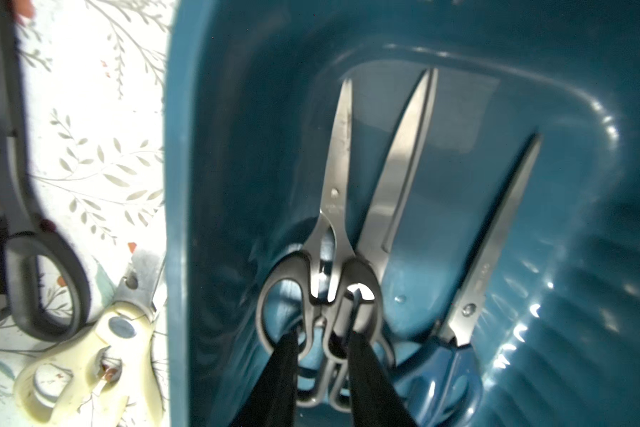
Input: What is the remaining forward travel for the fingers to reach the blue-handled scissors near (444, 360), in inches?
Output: 0.9 inches from the fingertips.
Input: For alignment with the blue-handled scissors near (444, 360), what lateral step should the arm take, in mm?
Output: Estimate: 65 millimeters right.
